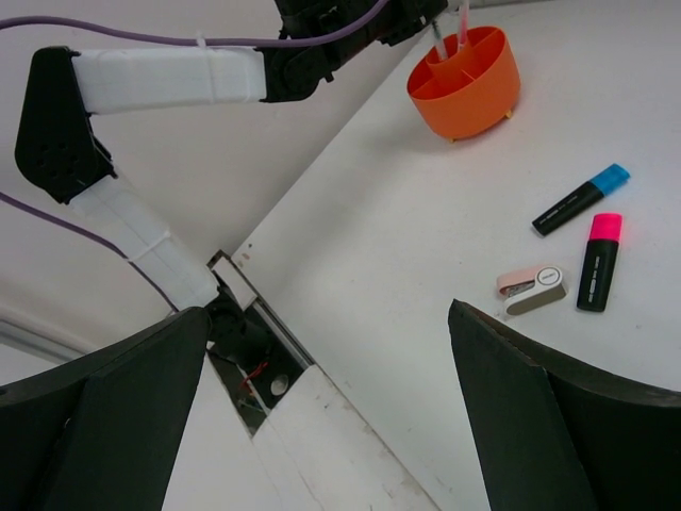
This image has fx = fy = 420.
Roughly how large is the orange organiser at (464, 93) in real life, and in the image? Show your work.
Real span ≈ 13.7 cm
Edges: (445, 43), (492, 125)
Span in pixels = √((492 - 445)² + (125 - 43)²) = 95 px
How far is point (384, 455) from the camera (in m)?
0.44
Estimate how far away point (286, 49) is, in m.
0.45
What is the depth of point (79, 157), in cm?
38.8
